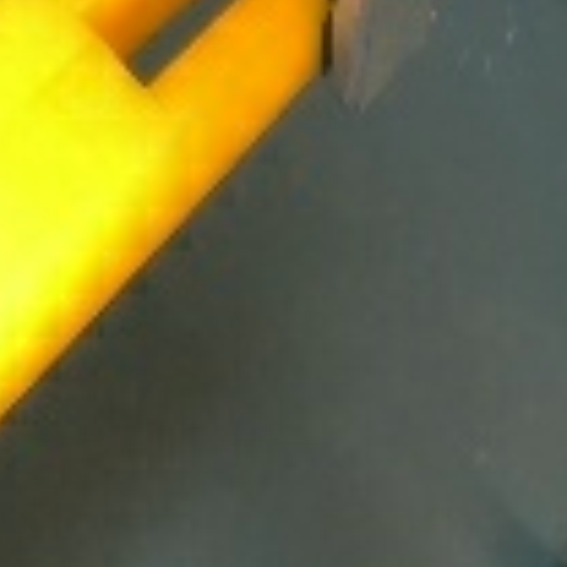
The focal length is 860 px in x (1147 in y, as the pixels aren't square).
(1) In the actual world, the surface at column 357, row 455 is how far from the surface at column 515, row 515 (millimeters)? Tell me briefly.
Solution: roughly 38 millimetres
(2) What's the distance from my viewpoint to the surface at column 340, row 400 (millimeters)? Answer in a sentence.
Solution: Its depth is about 215 millimetres.
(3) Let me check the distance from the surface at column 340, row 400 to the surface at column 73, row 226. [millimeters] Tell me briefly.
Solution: Around 115 millimetres, point to point.
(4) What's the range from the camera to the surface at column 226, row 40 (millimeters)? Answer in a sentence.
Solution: That's 130 millimetres.
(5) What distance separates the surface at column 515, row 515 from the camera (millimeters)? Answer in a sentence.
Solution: Its depth is about 211 millimetres.
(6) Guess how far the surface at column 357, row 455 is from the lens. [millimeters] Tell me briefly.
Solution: 211 millimetres.
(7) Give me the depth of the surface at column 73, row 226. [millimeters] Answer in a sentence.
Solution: It's 111 millimetres away.
